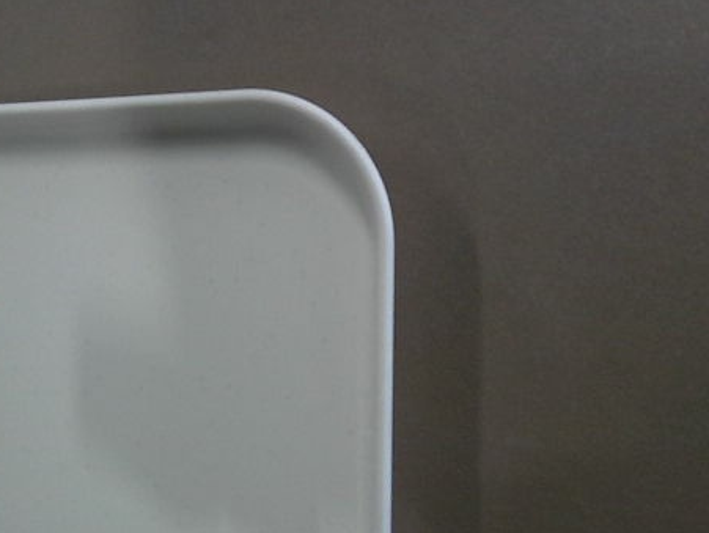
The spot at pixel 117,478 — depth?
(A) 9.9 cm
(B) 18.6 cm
B
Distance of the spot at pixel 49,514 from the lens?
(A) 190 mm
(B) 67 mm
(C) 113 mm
A
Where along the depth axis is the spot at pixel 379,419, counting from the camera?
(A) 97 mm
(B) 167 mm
B
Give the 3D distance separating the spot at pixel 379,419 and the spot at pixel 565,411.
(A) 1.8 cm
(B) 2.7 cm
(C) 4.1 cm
C
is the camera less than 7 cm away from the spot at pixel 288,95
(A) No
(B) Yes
A
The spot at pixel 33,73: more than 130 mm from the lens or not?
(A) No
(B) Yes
B
